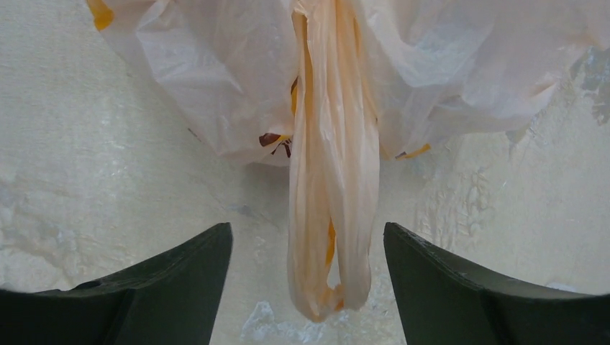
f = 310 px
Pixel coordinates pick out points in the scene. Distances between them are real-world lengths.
Work out how far the spot at pixel <548, 264> is from the spot at pixel <551, 153>. Just about 9.5 cm.
Work out how far the spot at pixel <283, 108> is from the spot at pixel <574, 76>. Just about 25.4 cm.
Work out how far the spot at pixel <426, 212> is from the spot at pixel <167, 307>. Just about 19.1 cm.
distance from camera to the spot at pixel <551, 153>? 24.3 cm from the camera.
